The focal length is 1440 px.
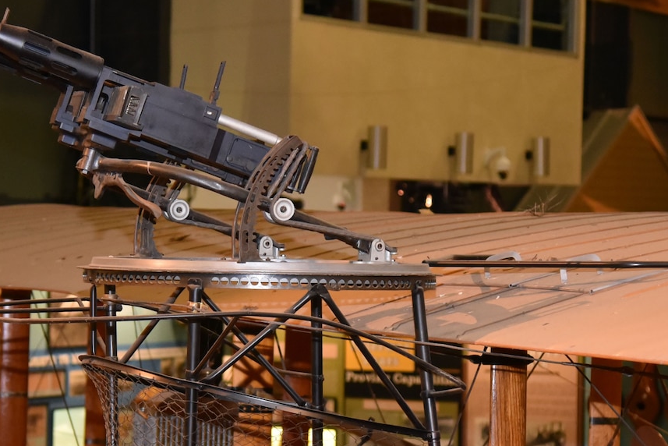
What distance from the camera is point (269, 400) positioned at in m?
2.92

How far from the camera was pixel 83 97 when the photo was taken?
355cm

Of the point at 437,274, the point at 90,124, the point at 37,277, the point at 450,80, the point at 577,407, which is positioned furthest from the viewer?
the point at 450,80

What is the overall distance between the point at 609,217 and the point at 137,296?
9.27ft

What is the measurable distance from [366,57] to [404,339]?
8.07 metres

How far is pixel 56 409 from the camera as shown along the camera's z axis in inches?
459

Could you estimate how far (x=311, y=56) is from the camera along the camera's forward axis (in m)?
11.1

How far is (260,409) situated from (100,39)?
9.29m

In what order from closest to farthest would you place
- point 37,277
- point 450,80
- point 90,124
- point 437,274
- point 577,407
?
point 90,124
point 437,274
point 37,277
point 577,407
point 450,80

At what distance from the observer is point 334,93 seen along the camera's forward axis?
443 inches

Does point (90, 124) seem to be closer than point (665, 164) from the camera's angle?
Yes

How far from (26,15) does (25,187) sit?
1.41 metres

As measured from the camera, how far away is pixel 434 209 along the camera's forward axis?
12.3 meters

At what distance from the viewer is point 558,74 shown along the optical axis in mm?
13553

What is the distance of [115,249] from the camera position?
645cm

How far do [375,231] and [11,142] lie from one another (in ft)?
19.7

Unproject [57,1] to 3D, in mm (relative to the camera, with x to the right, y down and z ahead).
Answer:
(-2315, -1856, 12031)

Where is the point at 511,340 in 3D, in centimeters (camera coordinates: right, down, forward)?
(49, 32, 400)

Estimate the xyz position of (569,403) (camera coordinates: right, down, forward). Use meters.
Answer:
(1.67, 1.29, 10.39)

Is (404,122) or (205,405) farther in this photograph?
(404,122)

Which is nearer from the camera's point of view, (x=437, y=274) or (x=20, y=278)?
(x=437, y=274)

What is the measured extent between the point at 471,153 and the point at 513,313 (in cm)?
821

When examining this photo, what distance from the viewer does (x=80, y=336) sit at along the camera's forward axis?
11.7 metres
